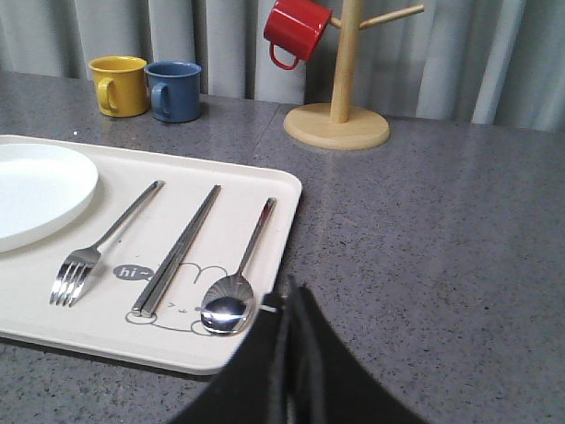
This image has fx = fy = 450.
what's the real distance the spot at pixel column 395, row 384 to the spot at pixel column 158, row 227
Around 24.2 cm, point to point.
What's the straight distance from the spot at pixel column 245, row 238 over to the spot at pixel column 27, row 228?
Close to 17.7 cm.
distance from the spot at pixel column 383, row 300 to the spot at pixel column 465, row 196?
My estimate is 20.7 cm.
